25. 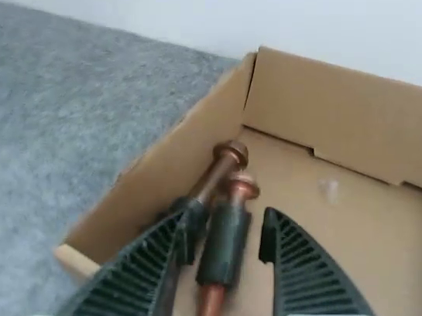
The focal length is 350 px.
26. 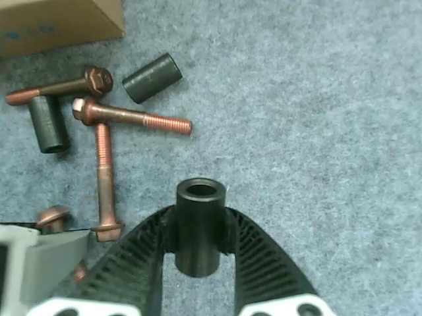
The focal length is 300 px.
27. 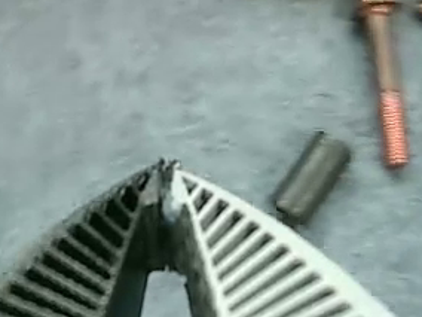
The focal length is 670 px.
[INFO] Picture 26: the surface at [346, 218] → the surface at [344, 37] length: 4.4 inches
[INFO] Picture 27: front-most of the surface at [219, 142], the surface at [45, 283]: the surface at [45, 283]
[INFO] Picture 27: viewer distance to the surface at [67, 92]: 11.4 inches
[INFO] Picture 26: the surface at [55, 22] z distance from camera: 6.9 inches
